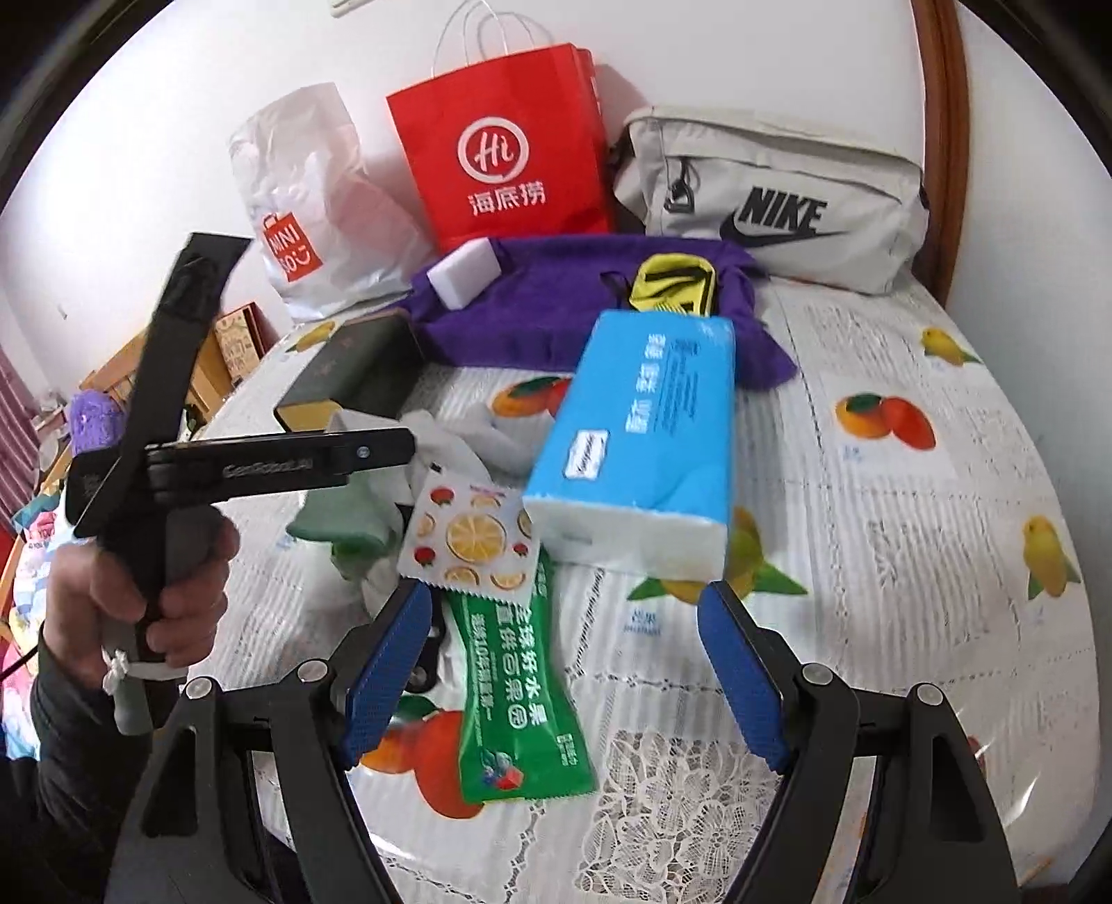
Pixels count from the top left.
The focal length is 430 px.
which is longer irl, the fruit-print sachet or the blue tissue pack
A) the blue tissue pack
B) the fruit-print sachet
A)
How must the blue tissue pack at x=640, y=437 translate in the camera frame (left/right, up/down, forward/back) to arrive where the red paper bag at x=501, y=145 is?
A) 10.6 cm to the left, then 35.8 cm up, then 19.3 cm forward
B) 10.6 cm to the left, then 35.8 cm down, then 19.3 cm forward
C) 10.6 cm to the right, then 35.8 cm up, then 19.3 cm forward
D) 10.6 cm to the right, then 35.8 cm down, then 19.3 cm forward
A)
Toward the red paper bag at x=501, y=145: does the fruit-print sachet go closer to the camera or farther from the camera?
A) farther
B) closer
A)
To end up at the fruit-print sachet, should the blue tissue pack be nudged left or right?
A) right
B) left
B)
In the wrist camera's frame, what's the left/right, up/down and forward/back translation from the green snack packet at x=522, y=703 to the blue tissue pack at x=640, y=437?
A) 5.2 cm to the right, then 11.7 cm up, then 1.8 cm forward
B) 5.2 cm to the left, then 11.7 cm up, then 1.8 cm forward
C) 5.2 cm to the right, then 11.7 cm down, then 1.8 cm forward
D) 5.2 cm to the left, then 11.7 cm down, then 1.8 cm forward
A)
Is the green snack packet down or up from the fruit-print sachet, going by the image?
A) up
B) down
B)
